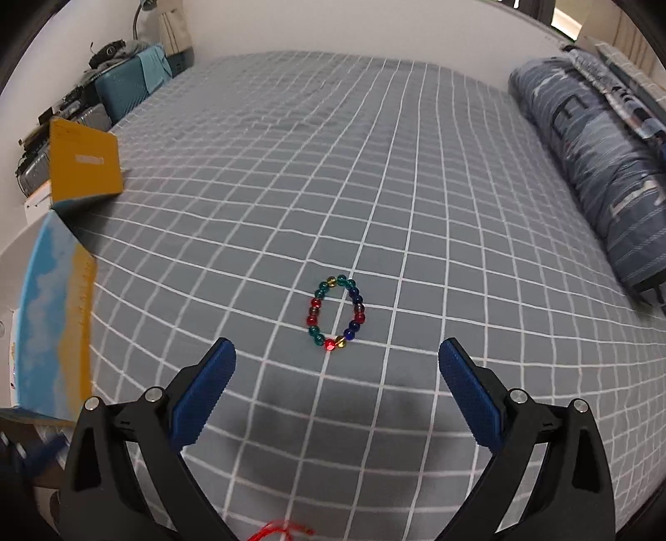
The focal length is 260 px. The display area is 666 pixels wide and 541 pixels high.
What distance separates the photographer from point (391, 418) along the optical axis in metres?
0.179

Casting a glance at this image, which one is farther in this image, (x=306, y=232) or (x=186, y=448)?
(x=306, y=232)

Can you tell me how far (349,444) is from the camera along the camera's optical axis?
0.167m

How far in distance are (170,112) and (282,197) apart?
641 mm

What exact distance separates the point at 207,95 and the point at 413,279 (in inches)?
32.86

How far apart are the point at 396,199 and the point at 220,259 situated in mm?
236

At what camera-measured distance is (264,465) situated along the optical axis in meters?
0.152

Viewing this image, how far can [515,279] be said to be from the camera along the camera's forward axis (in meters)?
0.261

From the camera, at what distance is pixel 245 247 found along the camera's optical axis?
0.270 meters

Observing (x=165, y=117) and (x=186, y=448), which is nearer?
(x=186, y=448)

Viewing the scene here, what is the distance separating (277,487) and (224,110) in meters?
0.742

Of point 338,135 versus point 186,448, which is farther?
point 338,135

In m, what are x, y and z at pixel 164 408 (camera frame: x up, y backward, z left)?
(-0.043, -0.058, 0.055)

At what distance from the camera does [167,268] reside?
9.75 inches

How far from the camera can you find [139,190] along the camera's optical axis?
0.334 meters

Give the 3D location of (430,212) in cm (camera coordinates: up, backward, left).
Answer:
(7.9, -32.3, -12.1)

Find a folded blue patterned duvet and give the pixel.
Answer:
(591, 167)

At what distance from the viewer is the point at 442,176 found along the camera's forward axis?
0.384m
